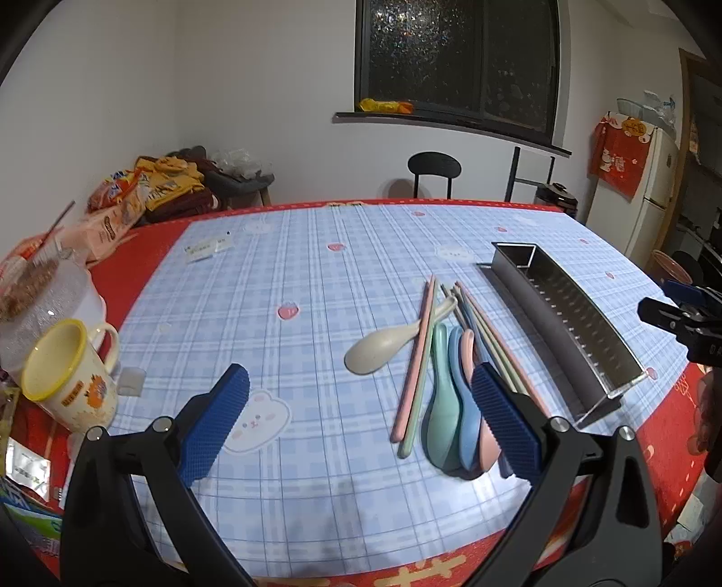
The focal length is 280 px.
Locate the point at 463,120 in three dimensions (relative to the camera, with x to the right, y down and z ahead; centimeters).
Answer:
(55.2, -91.0, 122.2)

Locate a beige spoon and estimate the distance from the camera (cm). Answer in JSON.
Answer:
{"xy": [384, 348], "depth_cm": 25.5}

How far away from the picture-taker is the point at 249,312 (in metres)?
0.310

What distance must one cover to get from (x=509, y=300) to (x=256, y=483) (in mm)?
357

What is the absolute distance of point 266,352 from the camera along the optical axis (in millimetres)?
263

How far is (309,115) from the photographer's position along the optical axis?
1.072 meters

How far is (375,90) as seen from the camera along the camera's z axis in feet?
3.711

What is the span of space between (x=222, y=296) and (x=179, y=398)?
156 mm

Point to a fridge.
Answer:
[654,190]

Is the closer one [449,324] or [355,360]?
[355,360]

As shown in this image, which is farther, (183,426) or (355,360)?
(355,360)

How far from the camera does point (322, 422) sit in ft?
0.679

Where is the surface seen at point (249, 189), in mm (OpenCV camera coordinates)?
(-423, -380, 952)

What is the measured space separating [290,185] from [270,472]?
1280 mm

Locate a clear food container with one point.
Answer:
[41, 289]

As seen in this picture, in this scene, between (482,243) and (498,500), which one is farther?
(482,243)

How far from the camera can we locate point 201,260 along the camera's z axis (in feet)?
1.321

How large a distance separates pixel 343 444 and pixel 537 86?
2.129 meters

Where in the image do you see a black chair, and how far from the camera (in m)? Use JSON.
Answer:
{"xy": [433, 172], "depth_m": 1.157}

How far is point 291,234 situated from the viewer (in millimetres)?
477

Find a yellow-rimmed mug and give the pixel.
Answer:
(68,379)

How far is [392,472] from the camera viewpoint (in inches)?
6.83
